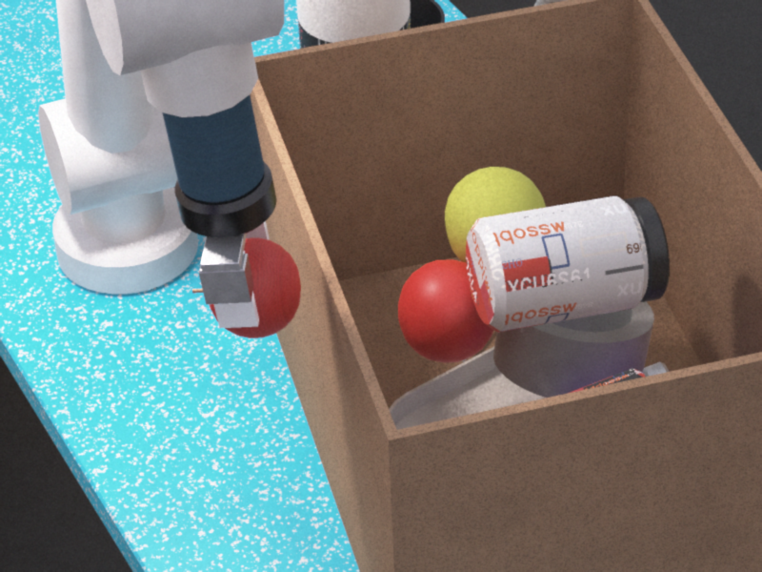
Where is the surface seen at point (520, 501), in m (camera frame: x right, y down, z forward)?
(0.084, 0.131, 1.324)

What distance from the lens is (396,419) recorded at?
5.160ft

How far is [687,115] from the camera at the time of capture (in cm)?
153.9

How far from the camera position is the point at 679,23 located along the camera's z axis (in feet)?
11.718

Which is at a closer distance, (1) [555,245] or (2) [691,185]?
(1) [555,245]

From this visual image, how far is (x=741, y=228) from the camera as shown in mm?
1476

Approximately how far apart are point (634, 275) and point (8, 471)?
158.6cm

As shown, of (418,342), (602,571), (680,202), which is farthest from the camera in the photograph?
(680,202)

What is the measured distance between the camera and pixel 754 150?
330.9cm

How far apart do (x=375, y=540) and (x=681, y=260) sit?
37.1 cm

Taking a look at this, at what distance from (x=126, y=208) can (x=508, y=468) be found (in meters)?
0.489

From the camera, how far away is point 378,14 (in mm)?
1666

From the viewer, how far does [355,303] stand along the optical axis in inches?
66.17

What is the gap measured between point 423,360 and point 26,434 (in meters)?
1.371

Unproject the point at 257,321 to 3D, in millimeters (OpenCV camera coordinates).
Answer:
(-75, 22, 1326)

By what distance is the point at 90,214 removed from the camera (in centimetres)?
168.6

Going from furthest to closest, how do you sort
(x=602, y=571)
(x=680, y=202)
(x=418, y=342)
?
1. (x=680, y=202)
2. (x=418, y=342)
3. (x=602, y=571)

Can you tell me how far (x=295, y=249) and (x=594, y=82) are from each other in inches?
12.01

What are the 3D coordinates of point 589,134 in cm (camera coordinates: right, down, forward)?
(15.9, -11.6, 167.5)

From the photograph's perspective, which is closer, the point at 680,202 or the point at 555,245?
the point at 555,245

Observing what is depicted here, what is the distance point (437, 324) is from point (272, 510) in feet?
0.597

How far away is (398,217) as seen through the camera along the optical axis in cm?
167.8
